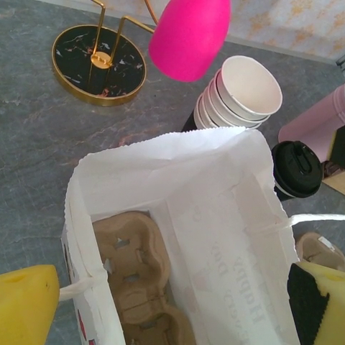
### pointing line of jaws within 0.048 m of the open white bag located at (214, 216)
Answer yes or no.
No.

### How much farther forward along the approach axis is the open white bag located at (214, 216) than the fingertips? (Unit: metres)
0.14 m.

